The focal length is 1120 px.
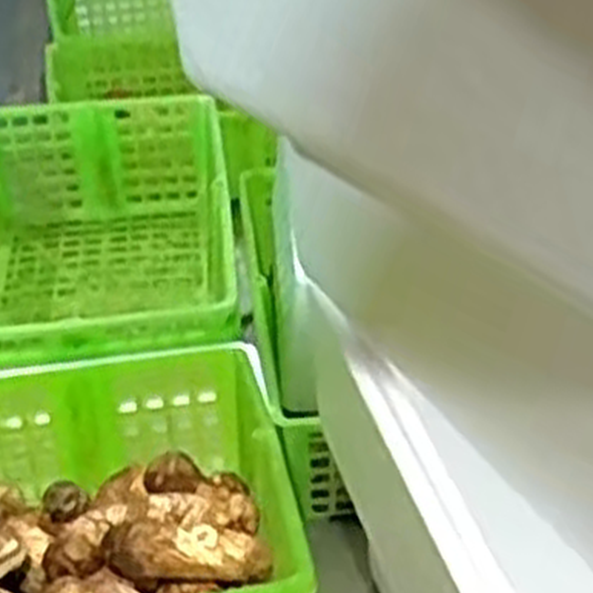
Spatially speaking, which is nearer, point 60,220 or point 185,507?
point 185,507

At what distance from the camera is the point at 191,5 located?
1.451ft

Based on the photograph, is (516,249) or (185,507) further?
(185,507)

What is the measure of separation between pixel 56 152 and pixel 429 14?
0.71 m

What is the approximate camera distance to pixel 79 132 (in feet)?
3.22

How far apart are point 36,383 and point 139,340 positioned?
6.8cm

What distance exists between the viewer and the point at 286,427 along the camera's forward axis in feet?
2.31

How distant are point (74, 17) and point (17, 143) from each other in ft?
1.29

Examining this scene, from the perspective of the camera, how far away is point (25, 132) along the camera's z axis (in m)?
0.97

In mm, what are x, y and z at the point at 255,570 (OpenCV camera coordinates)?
(-19, 128, 519)

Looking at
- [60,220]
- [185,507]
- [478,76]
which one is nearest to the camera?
[478,76]

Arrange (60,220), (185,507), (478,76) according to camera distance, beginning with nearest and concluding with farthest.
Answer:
(478,76) < (185,507) < (60,220)

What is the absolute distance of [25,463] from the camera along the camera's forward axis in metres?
0.72

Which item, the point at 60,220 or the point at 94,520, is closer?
the point at 94,520

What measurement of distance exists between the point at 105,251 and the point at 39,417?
0.27 m

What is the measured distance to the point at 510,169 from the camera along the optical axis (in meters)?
0.33

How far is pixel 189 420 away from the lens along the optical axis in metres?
0.73

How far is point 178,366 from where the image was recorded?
722mm

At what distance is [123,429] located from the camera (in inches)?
28.70

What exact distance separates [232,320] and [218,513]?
211 mm

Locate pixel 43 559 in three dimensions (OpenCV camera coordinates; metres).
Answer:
(-0.124, 0.130, 0.557)

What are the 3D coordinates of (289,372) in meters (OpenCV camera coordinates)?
(-0.005, 0.055, 0.805)

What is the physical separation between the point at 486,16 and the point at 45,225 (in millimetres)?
755
